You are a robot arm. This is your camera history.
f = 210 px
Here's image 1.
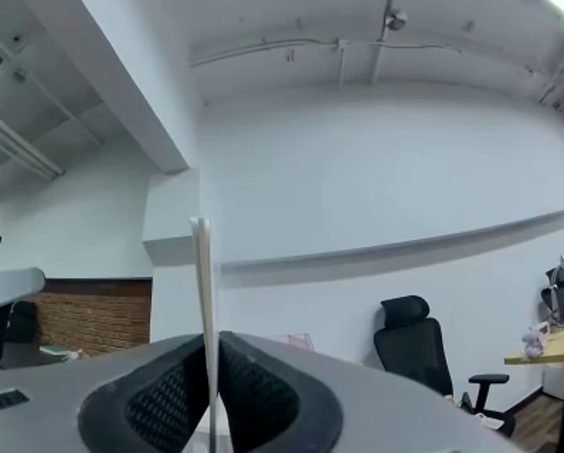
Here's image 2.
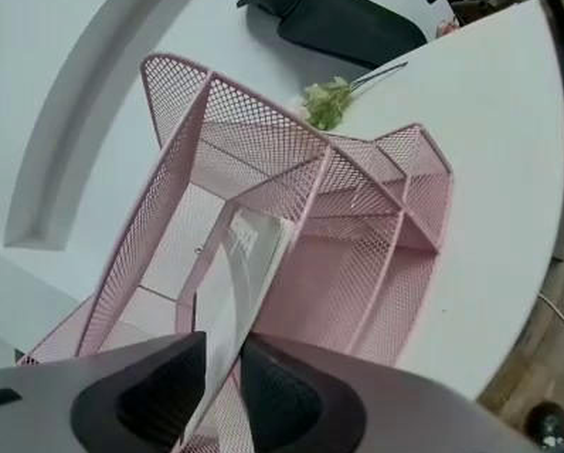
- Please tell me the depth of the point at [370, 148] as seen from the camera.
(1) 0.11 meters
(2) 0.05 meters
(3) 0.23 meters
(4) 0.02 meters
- (3) 0.23 meters
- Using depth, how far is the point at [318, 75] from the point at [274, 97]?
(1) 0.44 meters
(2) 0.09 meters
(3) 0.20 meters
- (3) 0.20 meters
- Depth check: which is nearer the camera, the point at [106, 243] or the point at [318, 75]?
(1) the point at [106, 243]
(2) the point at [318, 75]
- (1) the point at [106, 243]
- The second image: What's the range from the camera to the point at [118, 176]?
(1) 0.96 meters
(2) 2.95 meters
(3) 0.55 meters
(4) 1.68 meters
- (3) 0.55 meters
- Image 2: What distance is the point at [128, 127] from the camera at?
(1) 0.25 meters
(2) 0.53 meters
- (2) 0.53 meters
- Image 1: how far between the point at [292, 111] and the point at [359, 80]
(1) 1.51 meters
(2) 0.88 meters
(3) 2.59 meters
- (2) 0.88 meters
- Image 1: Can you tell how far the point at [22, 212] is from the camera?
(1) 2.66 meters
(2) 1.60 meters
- (2) 1.60 meters
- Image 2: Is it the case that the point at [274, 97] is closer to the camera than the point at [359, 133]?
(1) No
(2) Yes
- (1) No
